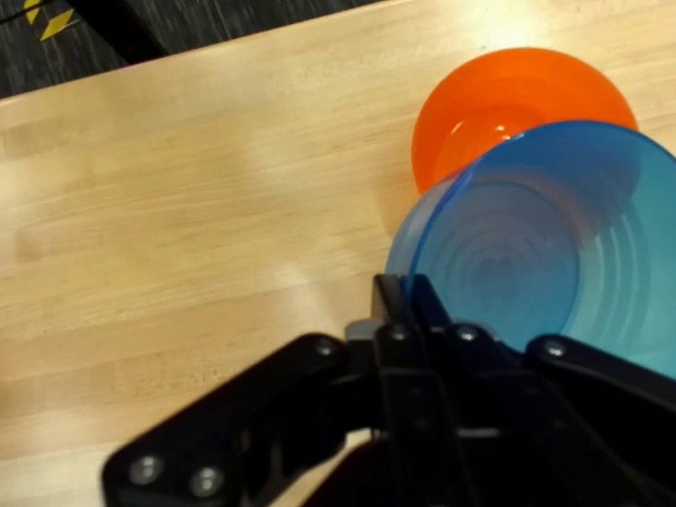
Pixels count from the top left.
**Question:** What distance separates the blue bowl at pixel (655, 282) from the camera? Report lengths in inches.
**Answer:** 7.7

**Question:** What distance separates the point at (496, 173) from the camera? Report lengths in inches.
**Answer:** 8.0

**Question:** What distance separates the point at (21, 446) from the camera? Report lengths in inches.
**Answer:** 13.5

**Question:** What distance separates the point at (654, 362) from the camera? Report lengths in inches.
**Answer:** 7.5

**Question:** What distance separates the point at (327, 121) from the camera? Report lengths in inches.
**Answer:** 13.9

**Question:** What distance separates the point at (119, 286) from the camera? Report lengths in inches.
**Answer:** 13.8

